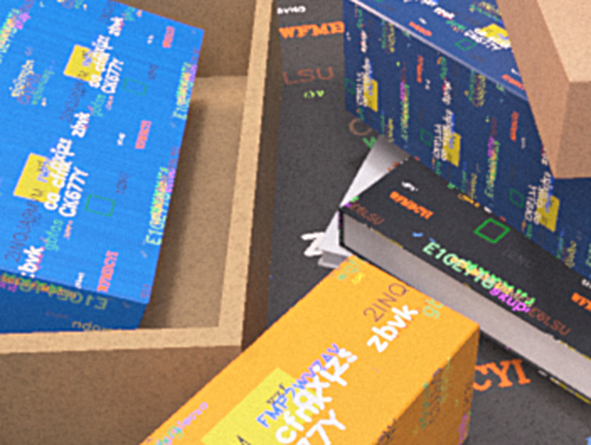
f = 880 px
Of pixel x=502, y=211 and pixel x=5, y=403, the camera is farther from pixel x=502, y=211.
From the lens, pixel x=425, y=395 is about 12.3 inches away.
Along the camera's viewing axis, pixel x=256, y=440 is 11.7 inches out.
